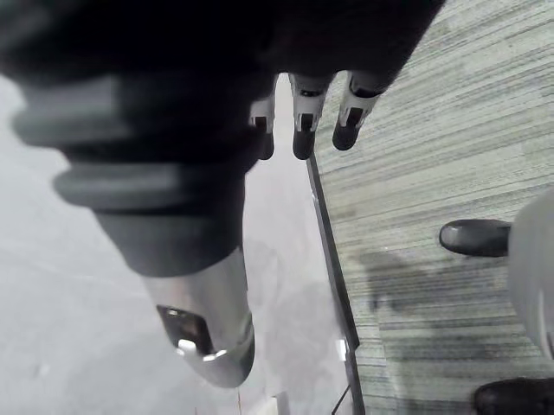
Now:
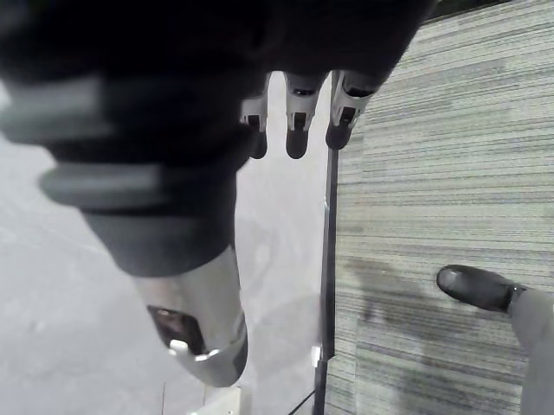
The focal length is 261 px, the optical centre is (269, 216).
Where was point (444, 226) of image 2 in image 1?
[432, 189]
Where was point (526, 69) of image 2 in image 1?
[469, 24]
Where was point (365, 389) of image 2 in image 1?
[400, 369]
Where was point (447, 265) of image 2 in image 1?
[446, 224]
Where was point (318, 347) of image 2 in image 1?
[341, 340]
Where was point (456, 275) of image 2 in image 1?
[458, 230]
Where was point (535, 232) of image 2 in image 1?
[519, 171]
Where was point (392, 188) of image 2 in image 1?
[373, 165]
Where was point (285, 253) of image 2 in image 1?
[286, 251]
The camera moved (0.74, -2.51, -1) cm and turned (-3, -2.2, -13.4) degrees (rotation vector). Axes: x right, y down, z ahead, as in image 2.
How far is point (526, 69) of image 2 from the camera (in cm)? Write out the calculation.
Same point in image 1: (469, 24)
Lens distortion: too large to triangulate
Depth: about 54.8 cm
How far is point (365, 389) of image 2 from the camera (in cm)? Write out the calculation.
Same point in image 1: (400, 369)
Lens distortion: small
Without the rotation = (400, 369) rotated by (3, 2.2, 13.4) degrees = (371, 380)
Shift in y = 380 - 389 = -9 px, too small to triangulate
Depth: about 58.3 cm
